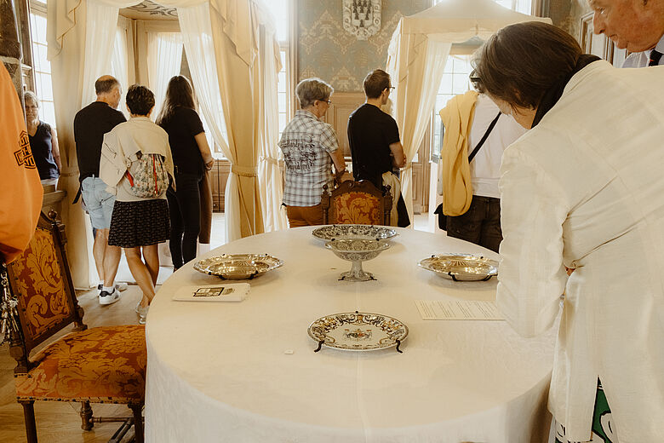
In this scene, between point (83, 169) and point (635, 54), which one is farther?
point (83, 169)

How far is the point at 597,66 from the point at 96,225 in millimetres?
3683

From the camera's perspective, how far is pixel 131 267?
3.38m

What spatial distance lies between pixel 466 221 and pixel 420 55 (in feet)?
7.42

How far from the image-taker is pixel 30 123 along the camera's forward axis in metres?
4.03

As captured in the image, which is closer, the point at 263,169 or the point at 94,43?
the point at 94,43

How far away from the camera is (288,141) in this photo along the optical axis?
3.39 metres

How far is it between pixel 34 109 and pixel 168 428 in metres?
3.77

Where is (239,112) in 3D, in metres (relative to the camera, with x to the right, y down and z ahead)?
(-0.79, -0.94, 4.39)

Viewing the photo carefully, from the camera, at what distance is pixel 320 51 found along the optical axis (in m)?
7.28

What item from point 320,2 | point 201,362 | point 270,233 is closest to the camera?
point 201,362

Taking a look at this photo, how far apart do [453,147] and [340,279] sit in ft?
4.80

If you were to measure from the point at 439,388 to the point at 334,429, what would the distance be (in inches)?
10.5

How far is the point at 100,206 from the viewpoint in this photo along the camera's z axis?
3758 millimetres

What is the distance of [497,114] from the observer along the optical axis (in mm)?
2838

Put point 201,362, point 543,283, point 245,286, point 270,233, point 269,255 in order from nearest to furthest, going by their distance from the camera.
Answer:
point 543,283, point 201,362, point 245,286, point 269,255, point 270,233

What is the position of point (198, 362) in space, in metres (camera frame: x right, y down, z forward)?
(-0.31, 0.33, 1.18)

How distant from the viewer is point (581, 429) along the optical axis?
0.99 metres

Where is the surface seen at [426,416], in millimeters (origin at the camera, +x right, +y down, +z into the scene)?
(177, 366, 961)

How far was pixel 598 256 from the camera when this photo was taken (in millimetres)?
906

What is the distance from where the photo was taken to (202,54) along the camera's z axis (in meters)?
4.27

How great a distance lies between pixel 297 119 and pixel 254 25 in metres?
1.59

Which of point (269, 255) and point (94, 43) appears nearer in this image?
point (269, 255)
